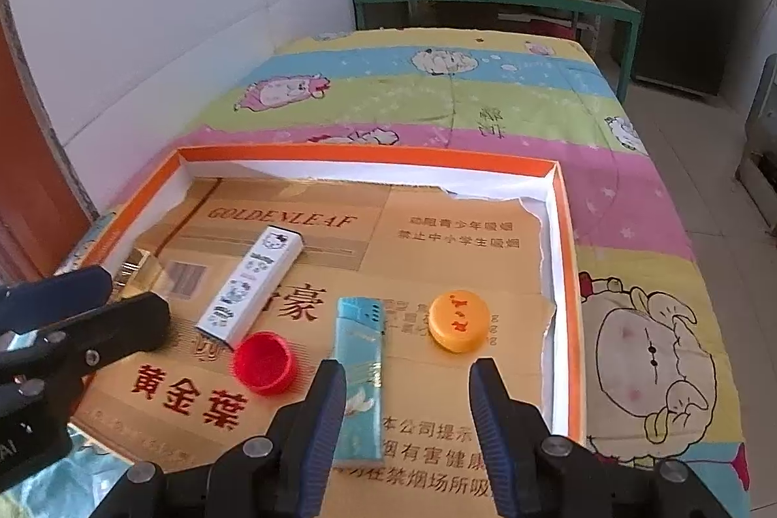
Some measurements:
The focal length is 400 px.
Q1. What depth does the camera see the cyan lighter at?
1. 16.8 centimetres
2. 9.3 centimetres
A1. 1.

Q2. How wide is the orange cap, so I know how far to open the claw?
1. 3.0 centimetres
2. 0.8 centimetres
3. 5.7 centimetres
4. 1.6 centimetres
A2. 1.

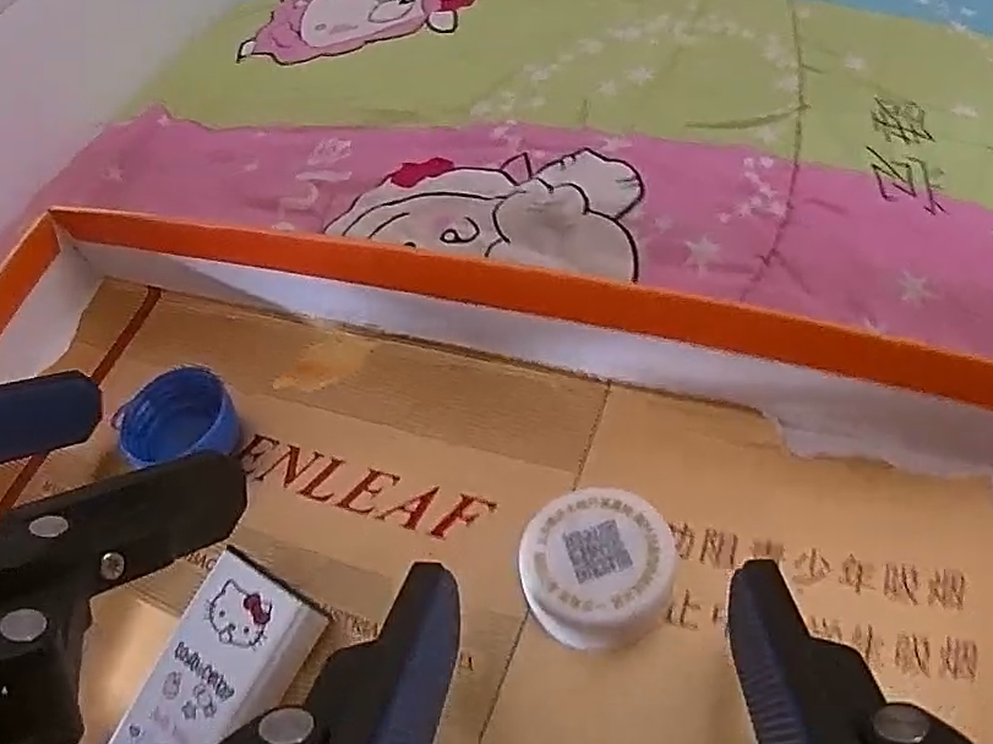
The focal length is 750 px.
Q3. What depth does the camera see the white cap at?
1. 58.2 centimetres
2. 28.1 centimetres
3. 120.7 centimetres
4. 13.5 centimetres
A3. 4.

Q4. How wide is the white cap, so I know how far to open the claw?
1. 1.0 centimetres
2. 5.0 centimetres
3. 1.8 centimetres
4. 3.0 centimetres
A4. 4.

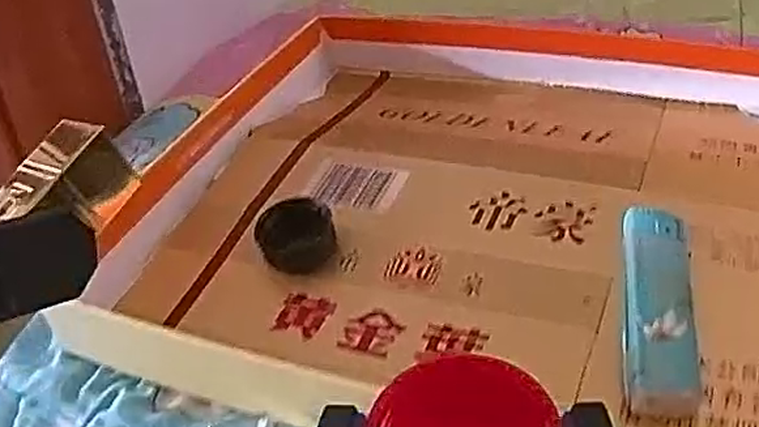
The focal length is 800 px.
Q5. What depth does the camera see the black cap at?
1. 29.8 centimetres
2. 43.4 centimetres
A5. 1.

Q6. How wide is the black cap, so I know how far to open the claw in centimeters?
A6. 3.1 centimetres

